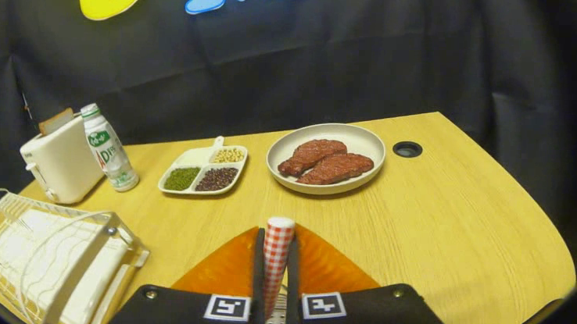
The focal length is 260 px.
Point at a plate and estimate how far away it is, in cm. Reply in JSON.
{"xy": [360, 139], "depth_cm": 46.7}
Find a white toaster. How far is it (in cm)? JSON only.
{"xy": [64, 178], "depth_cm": 36.0}
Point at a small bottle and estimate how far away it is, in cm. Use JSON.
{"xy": [102, 139], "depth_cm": 38.4}
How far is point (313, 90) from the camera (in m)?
0.707
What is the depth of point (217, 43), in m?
0.648
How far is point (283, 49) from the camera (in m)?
0.661
